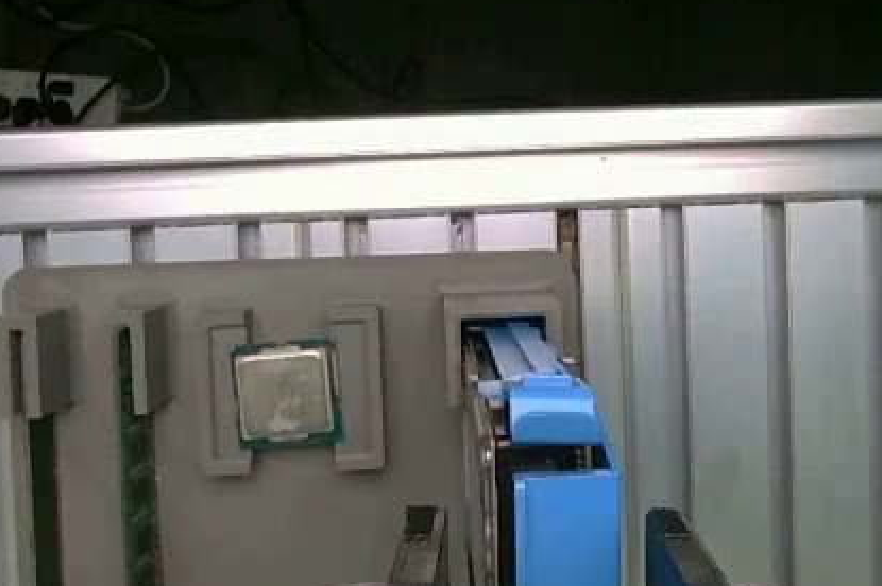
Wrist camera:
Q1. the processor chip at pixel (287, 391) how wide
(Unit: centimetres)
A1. Best guess: 3.5 cm.

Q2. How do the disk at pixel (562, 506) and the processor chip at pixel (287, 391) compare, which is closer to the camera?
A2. It looks like the disk is nearer.

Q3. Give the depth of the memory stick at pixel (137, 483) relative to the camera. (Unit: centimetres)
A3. Its depth is about 28.7 cm.

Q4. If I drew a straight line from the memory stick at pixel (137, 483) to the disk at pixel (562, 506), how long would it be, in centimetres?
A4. Around 18.9 cm.

